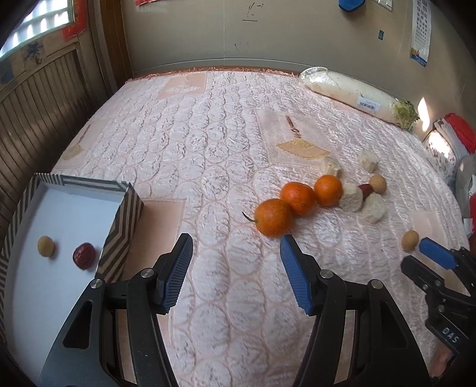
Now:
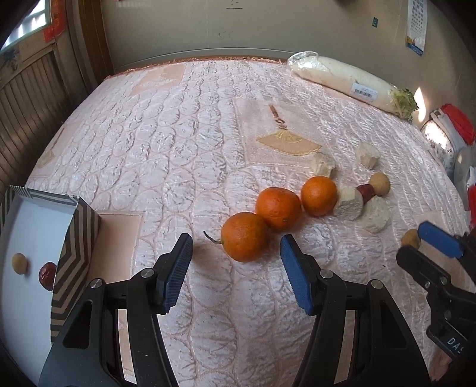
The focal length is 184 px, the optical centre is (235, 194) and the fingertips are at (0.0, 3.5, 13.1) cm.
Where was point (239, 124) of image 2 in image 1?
[261, 132]
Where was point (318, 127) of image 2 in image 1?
[327, 136]
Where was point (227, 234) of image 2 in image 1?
[261, 213]
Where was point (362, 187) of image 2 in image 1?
[363, 185]
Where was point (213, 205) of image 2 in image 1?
[245, 195]
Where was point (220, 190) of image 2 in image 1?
[249, 184]
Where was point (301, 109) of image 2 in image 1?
[312, 120]
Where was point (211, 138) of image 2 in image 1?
[239, 142]
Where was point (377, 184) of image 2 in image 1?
[375, 184]
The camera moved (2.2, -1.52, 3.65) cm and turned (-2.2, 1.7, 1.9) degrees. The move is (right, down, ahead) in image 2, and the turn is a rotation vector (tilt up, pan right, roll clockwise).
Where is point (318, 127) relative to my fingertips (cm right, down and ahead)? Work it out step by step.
Match in image 1: (327, 136)
Lens distortion: too large to triangulate
Depth by eye ~ 21.9 cm
Right of the camera ~ 11.3 cm
Down from the camera ~ -9.2 cm
Offset = (right, down, depth) - fingertips = (11.3, -9.2, 21.9) - (0.0, 3.5, 13.1) = (11.3, -12.7, 8.8) cm
Between the fingers? no
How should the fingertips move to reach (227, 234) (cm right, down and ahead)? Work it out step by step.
Match in image 1: (261, 213)
Lens distortion: small
With the camera's turn undone = (261, 213) rotated by (2.2, -1.7, -1.9) degrees = (256, 205)
Shift in x = 256 - 227 = 29 px
Pixels from centre = 256 - 235 = 21 px
Depth = (focal length * move right - pixels from centre * move ahead) / shift = (184 * 2.2 - 21 * 3.65) / 29 = (404.8 - 76.65) / 29 = 328.15 / 29 = 11.3 cm
Right of the camera = (x - centre x) * depth / focal length = (227 - 235) * 11.3 / 184 = -0.5 cm
Down from the camera = (y - centre y) * depth / focal length = (234 - 194) * 11.3 / 184 = 2.5 cm
Offset = (right, down, depth) - fingertips = (-0.5, 2.5, 11.3) - (0.0, 3.5, 13.1) = (-0.5, -1.0, -1.8) cm
Between the fingers? maybe
